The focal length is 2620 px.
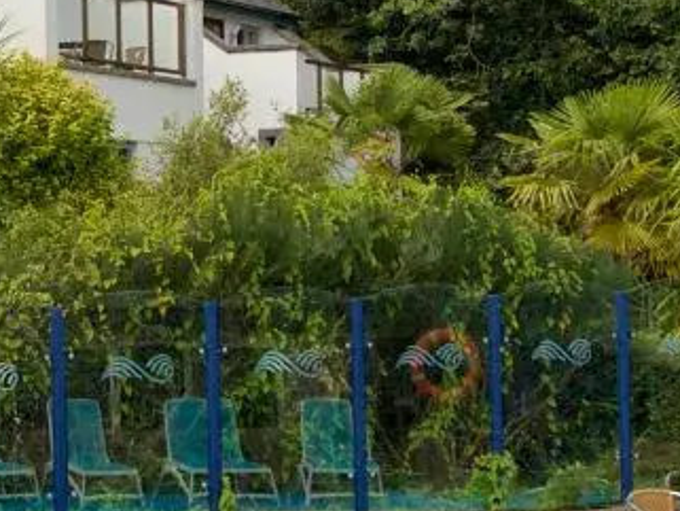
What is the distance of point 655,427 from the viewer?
18.4 m

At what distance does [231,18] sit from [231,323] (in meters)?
23.7

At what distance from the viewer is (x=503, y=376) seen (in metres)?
17.0

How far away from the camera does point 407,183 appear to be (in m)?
20.1

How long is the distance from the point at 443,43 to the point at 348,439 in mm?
23789

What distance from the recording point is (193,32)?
32.0 meters

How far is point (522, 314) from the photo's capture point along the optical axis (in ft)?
57.4

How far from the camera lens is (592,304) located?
58.8 feet

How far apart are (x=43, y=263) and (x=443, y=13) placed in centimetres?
2358

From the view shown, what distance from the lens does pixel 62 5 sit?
28250 millimetres

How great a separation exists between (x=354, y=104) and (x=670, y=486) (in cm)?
1522

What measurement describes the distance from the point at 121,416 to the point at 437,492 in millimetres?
2200

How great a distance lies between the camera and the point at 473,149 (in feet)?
118

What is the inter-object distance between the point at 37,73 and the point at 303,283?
310 inches

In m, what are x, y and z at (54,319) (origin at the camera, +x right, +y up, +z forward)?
(-1.61, -0.36, 14.63)

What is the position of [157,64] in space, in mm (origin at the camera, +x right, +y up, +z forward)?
(-2185, 2274, 31147)

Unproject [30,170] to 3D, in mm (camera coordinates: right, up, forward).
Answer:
(-2795, 764, 23465)

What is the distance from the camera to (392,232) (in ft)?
57.6
